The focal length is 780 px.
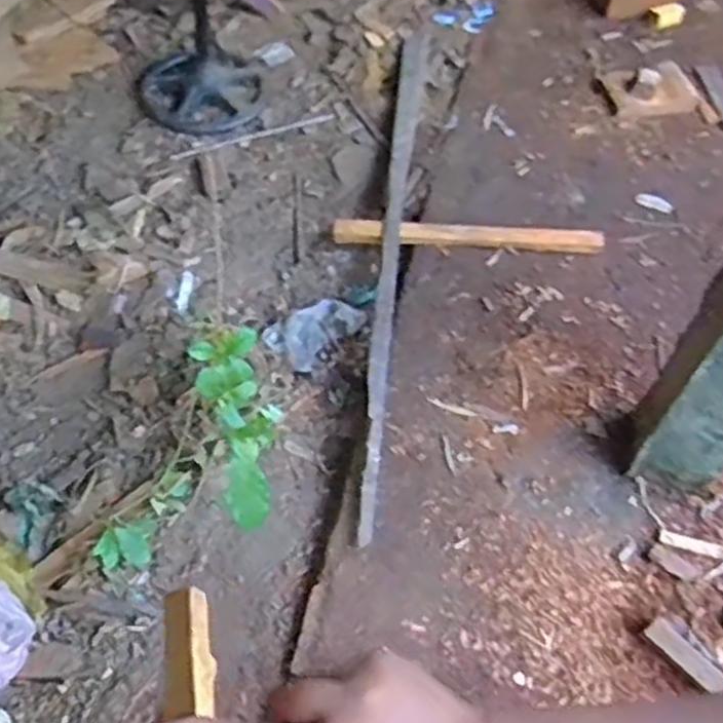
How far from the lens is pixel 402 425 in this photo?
161.0cm

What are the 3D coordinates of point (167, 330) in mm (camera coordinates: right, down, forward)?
(-451, -74, 1787)

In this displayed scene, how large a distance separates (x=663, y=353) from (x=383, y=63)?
4.100 feet

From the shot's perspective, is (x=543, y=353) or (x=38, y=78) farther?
(x=38, y=78)

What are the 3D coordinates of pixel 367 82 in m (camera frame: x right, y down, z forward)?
(0.015, -0.846, 2.339)

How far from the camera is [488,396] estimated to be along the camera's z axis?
5.500 ft

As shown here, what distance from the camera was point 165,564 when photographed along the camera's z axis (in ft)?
4.896

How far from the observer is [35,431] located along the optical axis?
1.685 m

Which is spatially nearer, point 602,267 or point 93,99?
point 602,267

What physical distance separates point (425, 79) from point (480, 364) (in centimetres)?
104.2

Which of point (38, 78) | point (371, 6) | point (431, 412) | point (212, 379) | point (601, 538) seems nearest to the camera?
point (212, 379)

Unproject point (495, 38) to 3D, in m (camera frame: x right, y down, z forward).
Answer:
(0.438, -1.066, 2.565)

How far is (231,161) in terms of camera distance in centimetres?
211.7

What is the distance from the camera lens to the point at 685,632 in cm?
137.6

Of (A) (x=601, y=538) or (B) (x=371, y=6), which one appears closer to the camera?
(A) (x=601, y=538)

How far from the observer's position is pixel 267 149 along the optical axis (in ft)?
7.178

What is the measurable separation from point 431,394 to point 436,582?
400 mm

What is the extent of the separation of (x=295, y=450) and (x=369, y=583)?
13.92 inches

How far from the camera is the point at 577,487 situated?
5.014 feet

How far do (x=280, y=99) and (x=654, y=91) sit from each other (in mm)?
1069

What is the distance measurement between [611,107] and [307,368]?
1.188m

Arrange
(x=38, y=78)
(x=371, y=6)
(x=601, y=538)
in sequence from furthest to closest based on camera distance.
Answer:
1. (x=371, y=6)
2. (x=38, y=78)
3. (x=601, y=538)

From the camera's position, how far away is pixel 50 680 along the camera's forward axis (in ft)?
4.568
